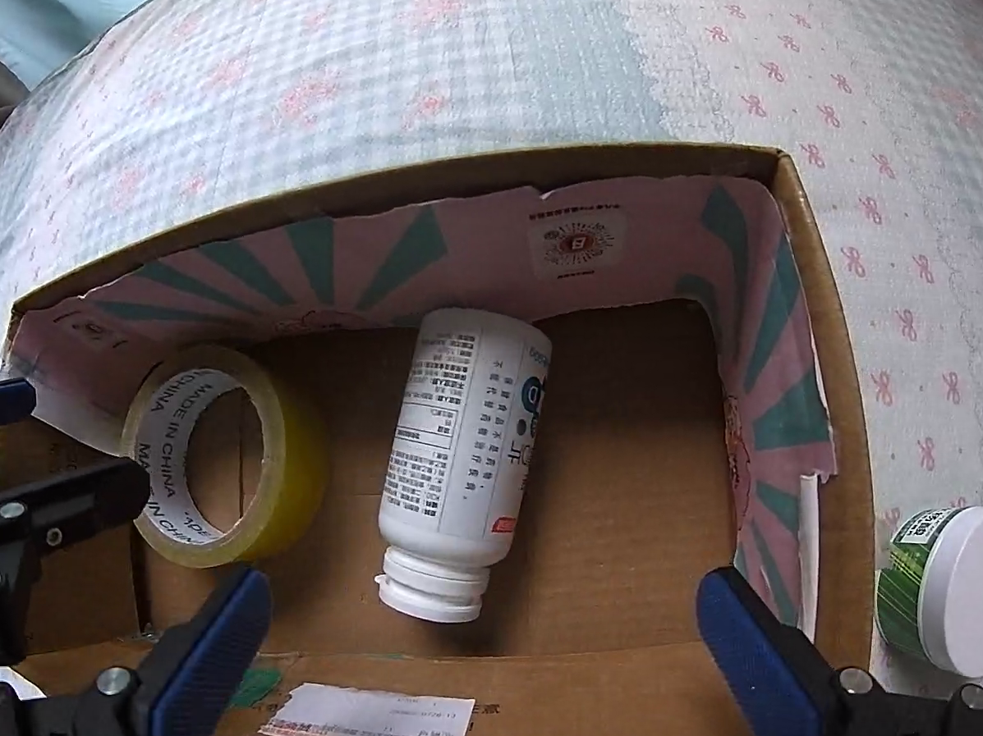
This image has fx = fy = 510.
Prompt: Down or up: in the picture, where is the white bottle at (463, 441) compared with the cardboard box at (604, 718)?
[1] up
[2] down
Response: [1]

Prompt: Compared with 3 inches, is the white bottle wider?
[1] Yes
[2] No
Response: [2]

